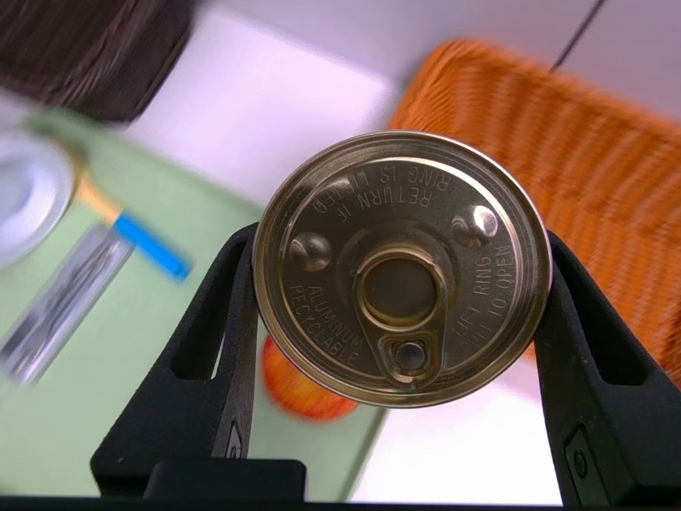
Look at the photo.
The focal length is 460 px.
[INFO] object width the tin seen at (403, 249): 2.6in
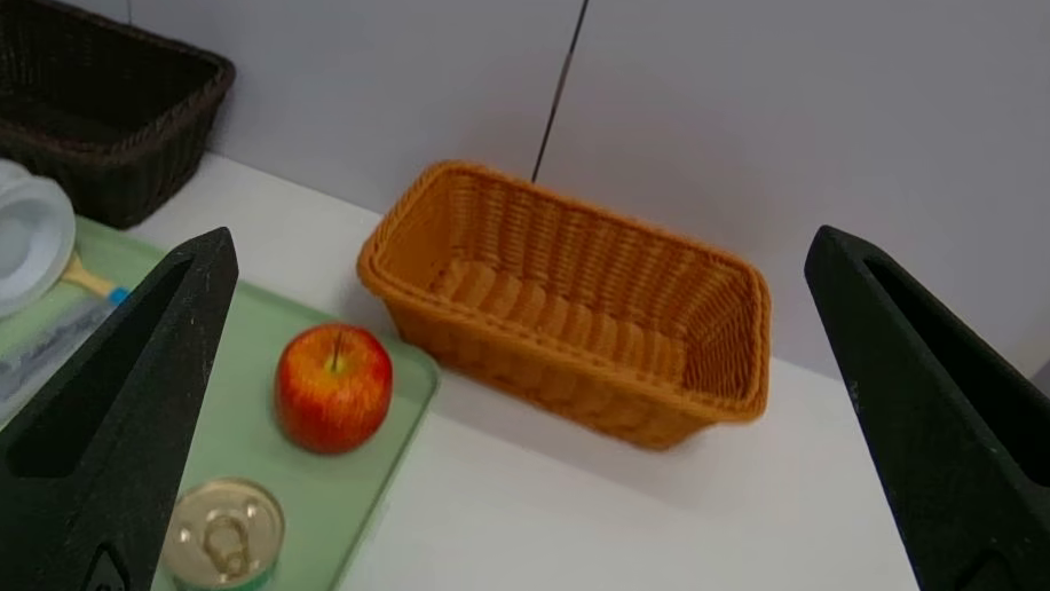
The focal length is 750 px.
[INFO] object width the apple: 2.8in
